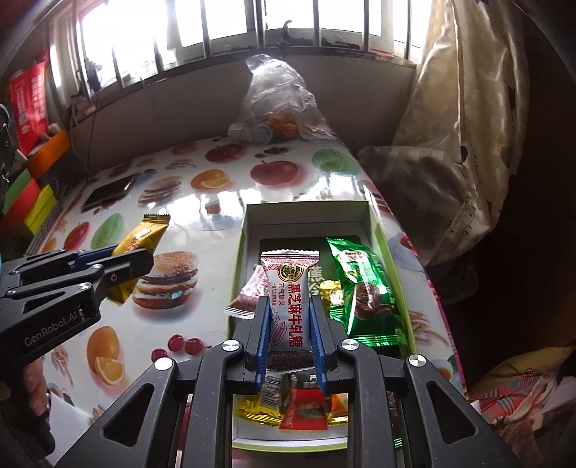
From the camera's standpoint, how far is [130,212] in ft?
1.076

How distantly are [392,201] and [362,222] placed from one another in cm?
32.2

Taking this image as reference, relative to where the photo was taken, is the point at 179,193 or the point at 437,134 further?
the point at 437,134

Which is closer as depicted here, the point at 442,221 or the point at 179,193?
the point at 179,193

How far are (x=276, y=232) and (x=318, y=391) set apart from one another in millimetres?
182

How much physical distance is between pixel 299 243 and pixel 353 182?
0.157 metres

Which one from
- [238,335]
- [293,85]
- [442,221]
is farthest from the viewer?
[442,221]

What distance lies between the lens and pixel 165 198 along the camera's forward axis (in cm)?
34.3

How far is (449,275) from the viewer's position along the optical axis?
517 millimetres

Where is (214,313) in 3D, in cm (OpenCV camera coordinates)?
(-7.3, 6.9, 20.8)

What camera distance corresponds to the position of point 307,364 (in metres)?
0.098

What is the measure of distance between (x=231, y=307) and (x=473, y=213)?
1.845ft

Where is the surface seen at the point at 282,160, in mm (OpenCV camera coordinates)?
(-9, -157, 394)

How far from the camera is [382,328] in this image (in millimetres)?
147

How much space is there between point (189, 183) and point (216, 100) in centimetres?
28.2

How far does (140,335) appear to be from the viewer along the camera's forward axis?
0.188 metres

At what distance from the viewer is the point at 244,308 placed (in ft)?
0.547

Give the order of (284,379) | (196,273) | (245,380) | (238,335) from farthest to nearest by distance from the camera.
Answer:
(196,273), (284,379), (238,335), (245,380)

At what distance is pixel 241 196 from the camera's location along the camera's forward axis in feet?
1.073

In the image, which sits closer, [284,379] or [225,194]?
[284,379]

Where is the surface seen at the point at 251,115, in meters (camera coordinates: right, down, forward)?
(-0.075, -0.275, 0.409)

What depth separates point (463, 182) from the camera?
1.313 feet

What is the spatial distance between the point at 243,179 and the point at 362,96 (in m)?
0.434
